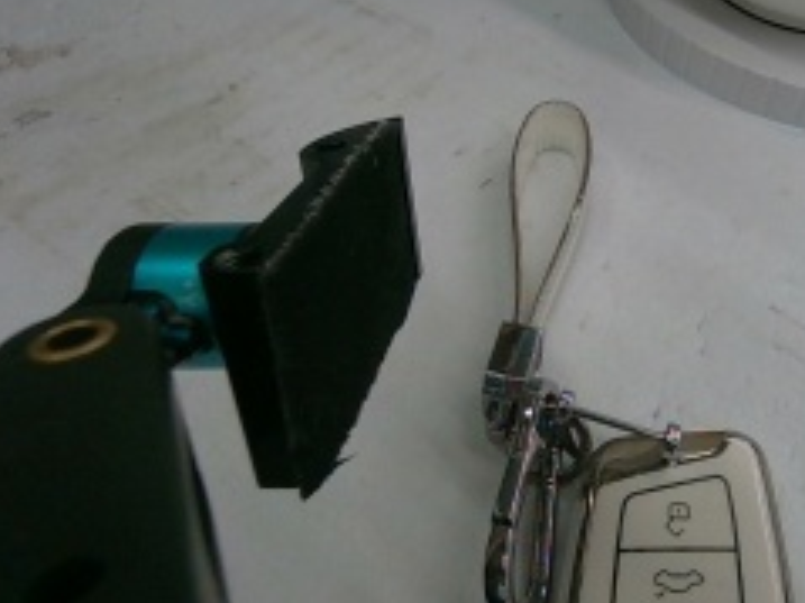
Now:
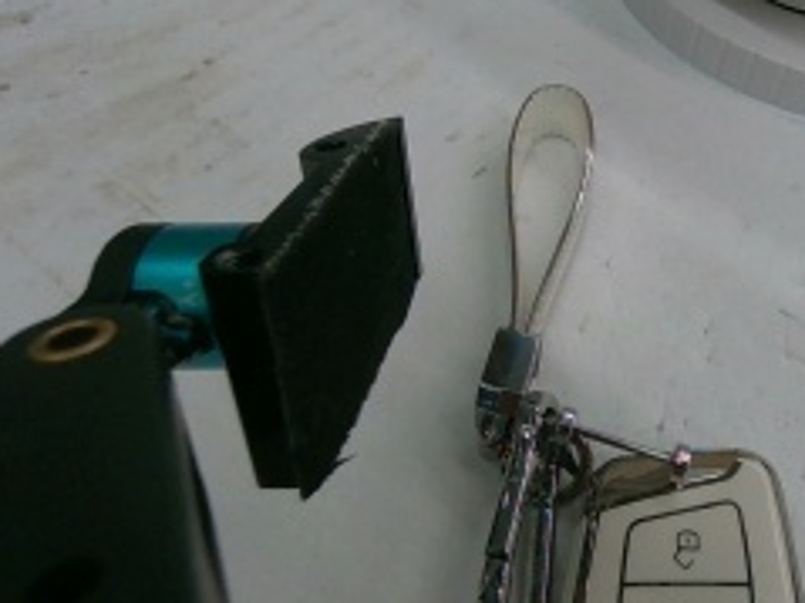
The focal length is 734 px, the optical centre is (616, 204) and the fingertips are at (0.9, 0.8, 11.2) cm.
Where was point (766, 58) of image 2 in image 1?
[755, 73]
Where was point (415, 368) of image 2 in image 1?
[422, 363]
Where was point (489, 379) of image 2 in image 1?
[494, 368]
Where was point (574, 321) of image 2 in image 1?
[574, 318]
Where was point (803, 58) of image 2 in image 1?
[790, 72]
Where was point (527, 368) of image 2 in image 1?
[530, 358]
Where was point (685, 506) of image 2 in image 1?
[678, 480]
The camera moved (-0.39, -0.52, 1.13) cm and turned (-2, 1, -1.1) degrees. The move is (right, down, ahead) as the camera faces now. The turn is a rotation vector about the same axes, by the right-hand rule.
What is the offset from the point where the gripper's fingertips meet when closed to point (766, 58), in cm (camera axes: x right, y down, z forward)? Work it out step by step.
In image 1: (755, 73)
Lens distortion: small
Without the rotation = (755, 73) rotated by (2, -1, 1.1) degrees = (745, 49)
Disparity in x = 745 - 766 = -21 px
Pixels from centre = 745 - 616 = 129 px
Depth = (focal length * move right - pixels from centre * move ahead) / disparity = (734 * (-0.39) - 129 * 1.13) / (-21) = (-286.26 - 145.77) / (-21) = -432.03 / (-21) = 20.6 cm
Right of the camera = (x - centre x) * depth / focal length = (766 - 616) * 20.6 / 734 = 4.2 cm
Down from the camera = (y - centre y) * depth / focal length = (58 - 204) * 20.6 / 734 = -4.1 cm
From the fingertips = (right, down, depth) - fingertips = (4.2, -4.1, 20.6) - (0.9, 0.8, 11.2) = (3.3, -4.9, 9.4) cm
Is that point where the fingertips would close? no
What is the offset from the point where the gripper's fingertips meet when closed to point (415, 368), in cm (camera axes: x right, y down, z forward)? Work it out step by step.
In image 1: (422, 363)
Lens distortion: small
Without the rotation = (422, 363) rotated by (2, -1, 1.1) degrees = (407, 333)
Disparity in y = 333 - 368 = -35 px
Pixels from centre = 333 - 204 = 129 px
Depth = (focal length * move down - pixels from centre * move ahead) / disparity = (734 * (-0.52) - 129 * 1.13) / (-35) = (-381.68 - 145.77) / (-35) = -527.45 / (-35) = 15.1 cm
Right of the camera = (x - centre x) * depth / focal length = (415 - 616) * 15.1 / 734 = -4.1 cm
Down from the camera = (y - centre y) * depth / focal length = (368 - 204) * 15.1 / 734 = 3.4 cm
From the fingertips = (right, down, depth) - fingertips = (-4.1, 3.4, 15.1) - (0.9, 0.8, 11.2) = (-5.0, 2.6, 3.9) cm
Is that point where the fingertips would close? no
